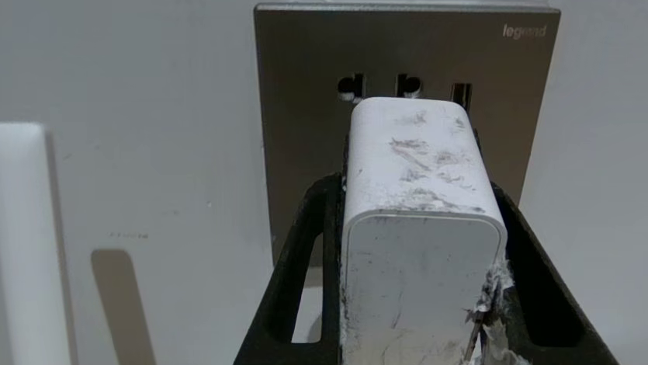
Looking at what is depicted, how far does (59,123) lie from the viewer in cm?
17.2

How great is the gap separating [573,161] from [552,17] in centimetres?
5.9

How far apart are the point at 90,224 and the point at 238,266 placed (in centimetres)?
5.6

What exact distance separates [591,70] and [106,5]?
0.154 metres

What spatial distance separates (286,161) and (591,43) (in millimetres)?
107

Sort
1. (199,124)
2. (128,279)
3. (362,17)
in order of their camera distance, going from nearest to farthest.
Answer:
(362,17)
(199,124)
(128,279)

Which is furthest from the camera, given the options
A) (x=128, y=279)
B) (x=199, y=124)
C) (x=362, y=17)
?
(x=128, y=279)

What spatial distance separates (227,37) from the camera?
159 mm

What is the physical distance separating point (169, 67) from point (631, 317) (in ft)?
0.730

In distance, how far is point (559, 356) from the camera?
0.246 ft

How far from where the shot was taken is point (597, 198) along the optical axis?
0.622 ft

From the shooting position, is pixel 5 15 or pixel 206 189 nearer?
pixel 5 15

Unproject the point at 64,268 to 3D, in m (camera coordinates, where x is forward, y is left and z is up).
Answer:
(0.139, 0.070, -0.023)

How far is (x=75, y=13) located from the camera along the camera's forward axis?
0.156m

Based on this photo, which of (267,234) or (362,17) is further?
(267,234)

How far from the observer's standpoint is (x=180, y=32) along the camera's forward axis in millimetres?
159

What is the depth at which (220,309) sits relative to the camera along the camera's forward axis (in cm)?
21.3

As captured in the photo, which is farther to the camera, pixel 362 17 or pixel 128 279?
pixel 128 279

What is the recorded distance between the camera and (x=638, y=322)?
22.3cm

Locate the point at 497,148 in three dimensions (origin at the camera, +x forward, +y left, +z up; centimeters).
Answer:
(16.8, -5.9, 1.1)

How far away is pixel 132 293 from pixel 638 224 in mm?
208

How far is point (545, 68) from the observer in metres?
0.155

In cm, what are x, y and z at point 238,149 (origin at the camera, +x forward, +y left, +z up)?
(17.7, 2.9, 1.1)
